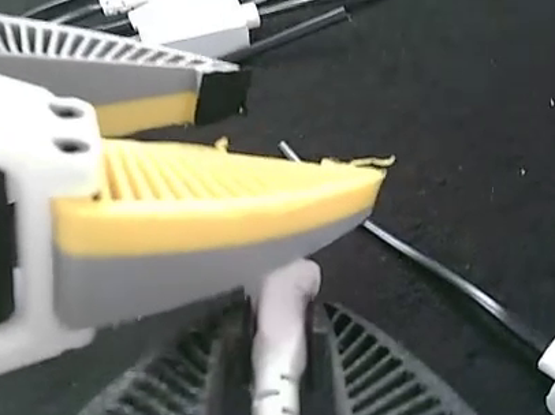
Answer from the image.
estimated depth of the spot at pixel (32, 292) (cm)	9.3
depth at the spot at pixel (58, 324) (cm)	9.7
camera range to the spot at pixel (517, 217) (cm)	22.3
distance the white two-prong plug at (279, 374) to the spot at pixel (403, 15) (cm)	24.0
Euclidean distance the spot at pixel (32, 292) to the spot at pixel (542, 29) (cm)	26.9
